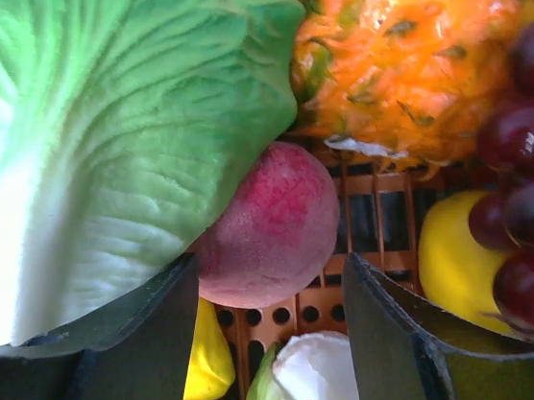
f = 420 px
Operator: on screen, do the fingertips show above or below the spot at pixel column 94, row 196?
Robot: In the camera image, the fingertips are below the spot at pixel column 94, row 196.
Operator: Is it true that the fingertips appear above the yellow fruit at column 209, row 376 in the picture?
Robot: Yes.
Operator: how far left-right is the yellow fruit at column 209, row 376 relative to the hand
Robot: About 3.0 cm left.
